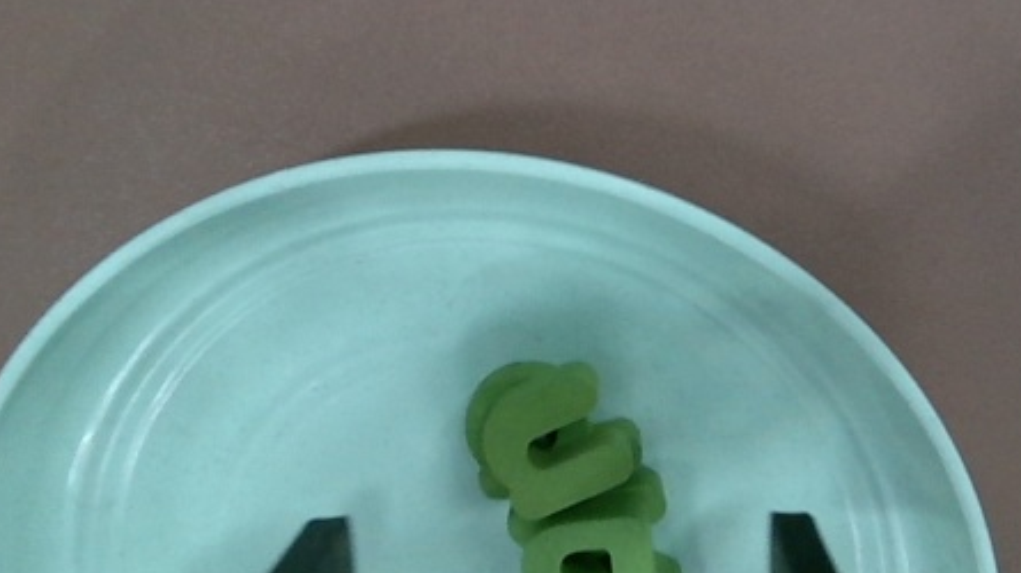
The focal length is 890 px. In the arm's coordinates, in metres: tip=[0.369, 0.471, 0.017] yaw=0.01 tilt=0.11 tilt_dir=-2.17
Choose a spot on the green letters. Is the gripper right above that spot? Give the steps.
Green letters: pixel (577, 537)
Going straight down, the gripper lands at: (561, 541)
Offset right in the picture ~ 0.003 m
Offset up in the picture ~ 0.001 m
Picture right, in the arm's axes = (cos(yaw), sin(yaw)) = (cos(0.01), sin(0.01)) = (1.000, 0.010)
Picture up, in the arm's axes = (-sin(yaw), cos(yaw)) = (-0.010, 1.000)
Move = offset right * picture right + offset up * picture up = 0.003 * (1.000, 0.010) + 0.001 * (-0.010, 1.000) = (0.003, 0.001) m
New position = tip + move = (0.369, 0.471) + (0.003, 0.001) = (0.372, 0.472) m
Length of the move = sqrt(0.003**2 + 0.001**2) = 0.003 m
Lined up (within 0.02 m)? 0.003 < 0.02, so yes
